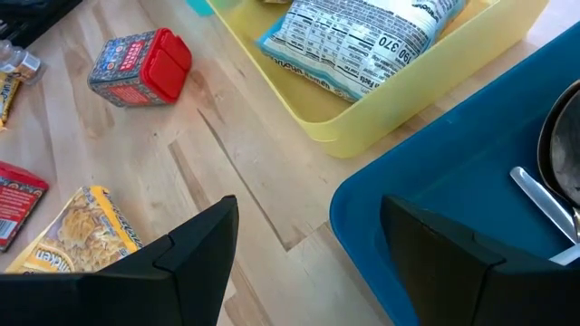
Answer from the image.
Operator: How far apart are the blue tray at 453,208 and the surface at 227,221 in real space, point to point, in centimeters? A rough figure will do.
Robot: 15 cm.
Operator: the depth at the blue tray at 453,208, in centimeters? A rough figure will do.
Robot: 17 cm.
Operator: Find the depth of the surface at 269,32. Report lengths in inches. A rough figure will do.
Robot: 10 in.
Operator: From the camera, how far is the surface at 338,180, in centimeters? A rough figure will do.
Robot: 21 cm.
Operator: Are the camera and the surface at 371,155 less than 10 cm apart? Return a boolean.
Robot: False
